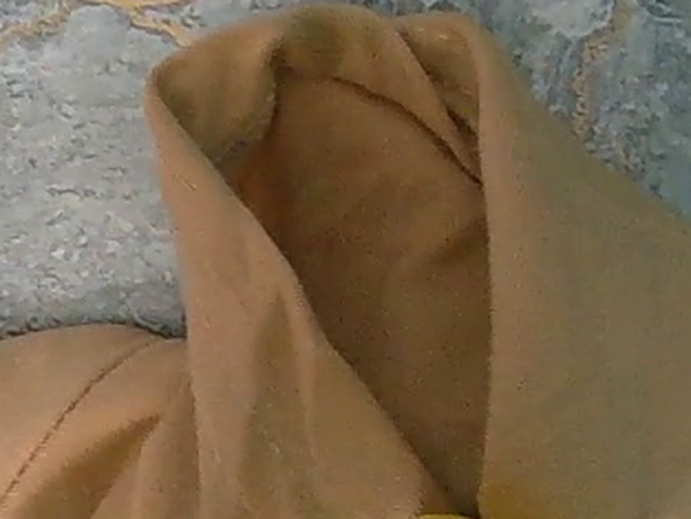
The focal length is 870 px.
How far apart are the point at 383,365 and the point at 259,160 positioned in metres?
0.033

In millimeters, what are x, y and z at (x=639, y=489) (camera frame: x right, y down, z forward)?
(33, 26, 102)

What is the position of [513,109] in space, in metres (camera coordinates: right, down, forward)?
(0.020, -0.018, 0.105)

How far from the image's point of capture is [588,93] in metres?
0.117

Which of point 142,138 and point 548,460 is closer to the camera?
point 548,460

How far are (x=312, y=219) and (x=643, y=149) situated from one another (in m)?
0.046

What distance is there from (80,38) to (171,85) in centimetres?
1.8

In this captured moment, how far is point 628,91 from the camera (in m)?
0.117

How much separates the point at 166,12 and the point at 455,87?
4.1 cm

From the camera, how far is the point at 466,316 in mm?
117

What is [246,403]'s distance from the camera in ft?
0.346

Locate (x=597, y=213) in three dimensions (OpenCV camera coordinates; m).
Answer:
(0.030, -0.006, 0.105)

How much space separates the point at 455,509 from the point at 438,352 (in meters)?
0.021

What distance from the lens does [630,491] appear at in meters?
0.101

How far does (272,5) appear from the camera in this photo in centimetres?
11.7

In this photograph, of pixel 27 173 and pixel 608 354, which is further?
pixel 27 173

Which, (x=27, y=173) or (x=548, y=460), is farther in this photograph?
(x=27, y=173)

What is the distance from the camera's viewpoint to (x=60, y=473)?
128 millimetres

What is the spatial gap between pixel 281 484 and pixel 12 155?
63 millimetres

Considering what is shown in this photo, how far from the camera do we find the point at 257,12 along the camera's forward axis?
4.60 inches

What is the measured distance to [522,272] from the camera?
0.325 feet
